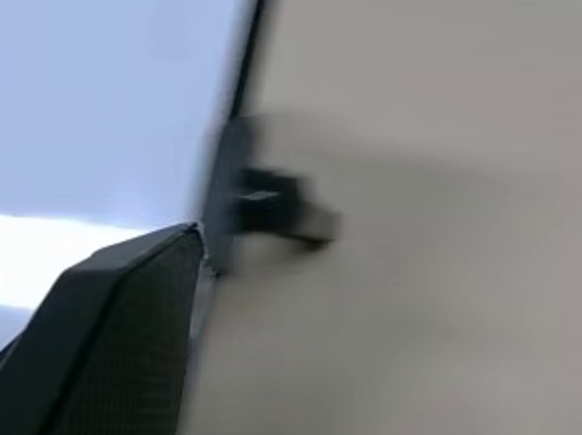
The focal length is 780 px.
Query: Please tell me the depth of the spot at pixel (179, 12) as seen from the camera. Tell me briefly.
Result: It's about 7 in away.
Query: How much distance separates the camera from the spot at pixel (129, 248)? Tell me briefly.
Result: It's about 4 in away.
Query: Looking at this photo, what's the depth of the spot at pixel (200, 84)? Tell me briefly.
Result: The spot at pixel (200, 84) sits about 7 in away.
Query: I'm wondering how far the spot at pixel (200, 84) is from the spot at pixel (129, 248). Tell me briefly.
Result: I'd say 4 in.
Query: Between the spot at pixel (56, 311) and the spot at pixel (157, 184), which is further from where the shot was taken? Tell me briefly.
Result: I think the spot at pixel (157, 184).
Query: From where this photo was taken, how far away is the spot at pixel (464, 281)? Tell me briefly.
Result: Looks like 10 in.
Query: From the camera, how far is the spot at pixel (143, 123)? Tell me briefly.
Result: 7 in from the camera.
